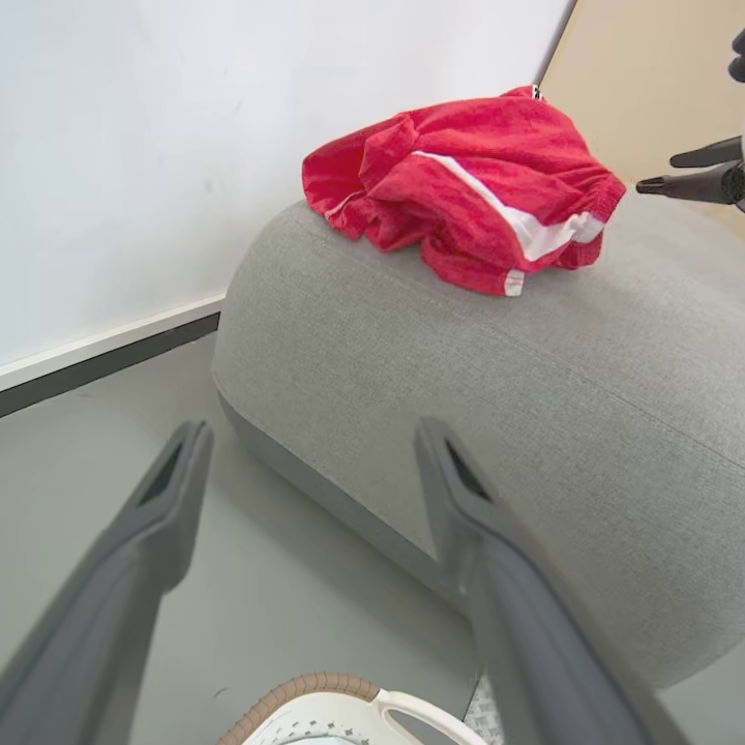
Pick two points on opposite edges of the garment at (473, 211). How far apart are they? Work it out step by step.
Physical size ≈ 17.3 cm
Edges: (430, 106), (507, 294)
Apparent size = √((507 − 430)² + (294 − 106)²) = 203 px
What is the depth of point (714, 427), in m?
0.356
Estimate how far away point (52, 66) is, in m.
0.453
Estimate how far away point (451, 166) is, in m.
0.367
